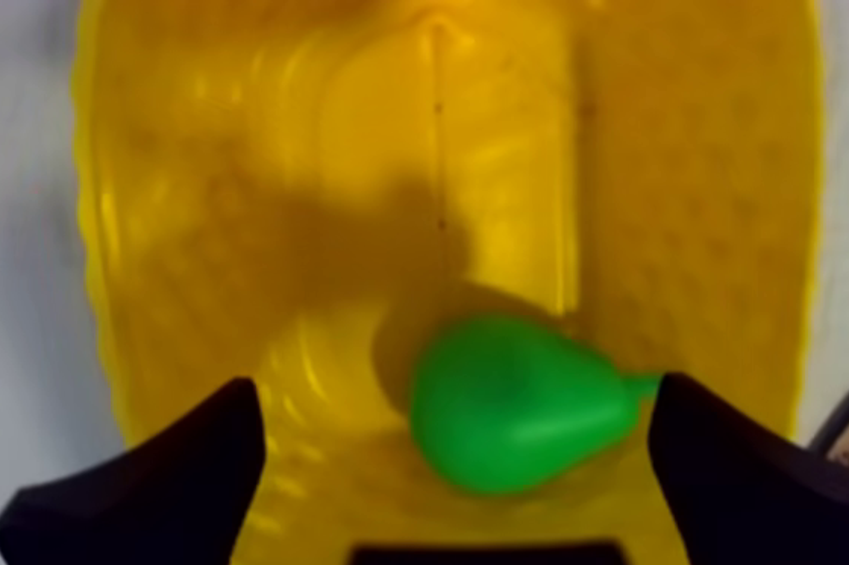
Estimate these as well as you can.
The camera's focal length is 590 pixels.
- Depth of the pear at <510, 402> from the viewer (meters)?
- 0.191 m
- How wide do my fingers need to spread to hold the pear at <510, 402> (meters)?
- 0.073 m
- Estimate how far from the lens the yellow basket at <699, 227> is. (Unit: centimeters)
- 18.6 cm
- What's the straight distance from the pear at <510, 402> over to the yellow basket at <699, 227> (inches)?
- 3.4 in
